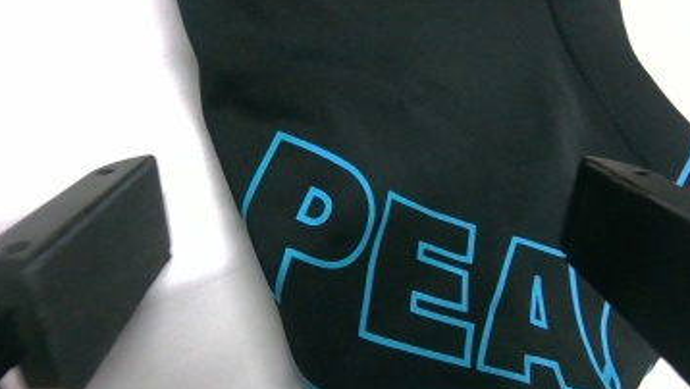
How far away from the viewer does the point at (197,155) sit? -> 106 millimeters
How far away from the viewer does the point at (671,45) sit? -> 262 millimeters
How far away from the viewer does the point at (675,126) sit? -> 151 millimeters
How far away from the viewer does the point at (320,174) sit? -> 104 millimeters
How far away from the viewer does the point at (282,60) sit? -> 104 millimeters
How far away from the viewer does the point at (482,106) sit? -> 134 millimeters
